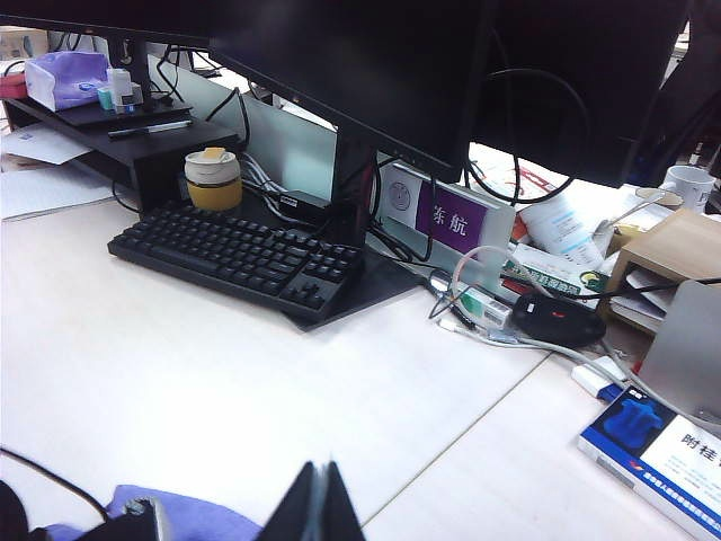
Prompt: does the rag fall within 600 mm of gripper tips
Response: Yes

